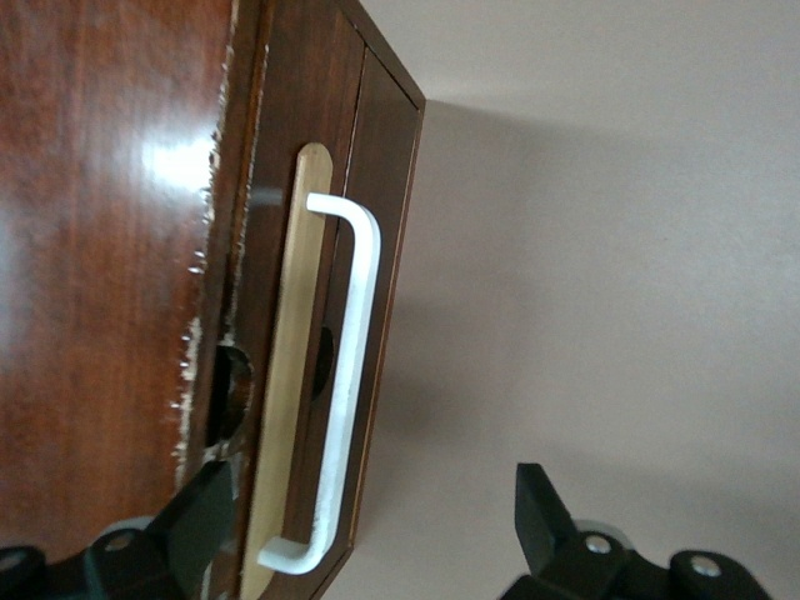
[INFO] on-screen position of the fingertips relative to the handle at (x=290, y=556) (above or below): Above.
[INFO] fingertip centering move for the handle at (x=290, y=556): 4 cm to the left, 5 cm down.
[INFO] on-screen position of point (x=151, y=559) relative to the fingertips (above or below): Below.
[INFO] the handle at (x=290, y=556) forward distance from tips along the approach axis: 4 cm.
